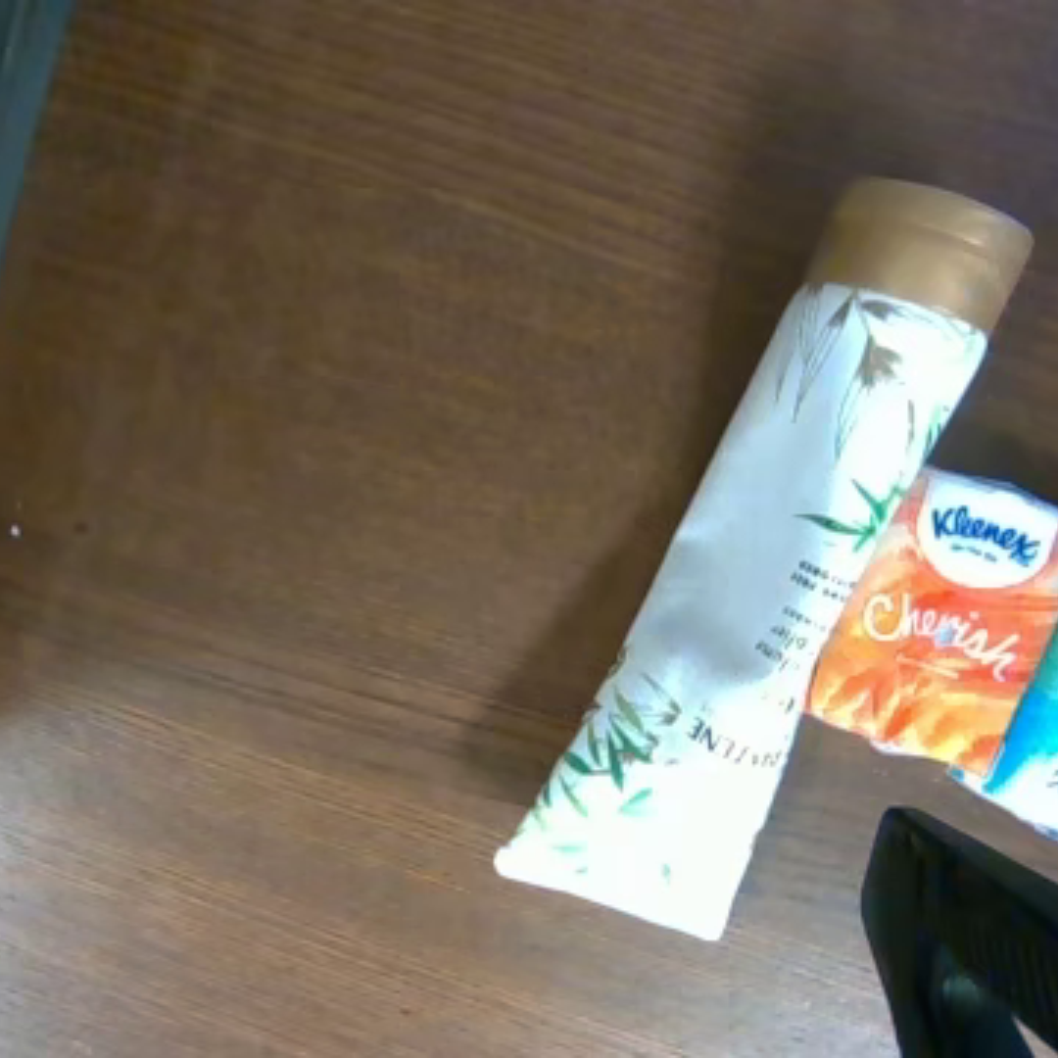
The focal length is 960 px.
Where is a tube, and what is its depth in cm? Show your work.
Location: (645, 821)
Endpoints: (605, 904), (928, 189)
Apparent size = √((928 − 605)² + (904 − 189)²) = 785 px
Actual size ≈ 20.7 cm
Distance from the camera = focal length × actual size ÷ apparent size = 960 × 20.7 ÷ 785 = 25.3 cm
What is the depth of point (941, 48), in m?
0.27
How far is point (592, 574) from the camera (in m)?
0.29
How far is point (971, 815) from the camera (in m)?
0.28
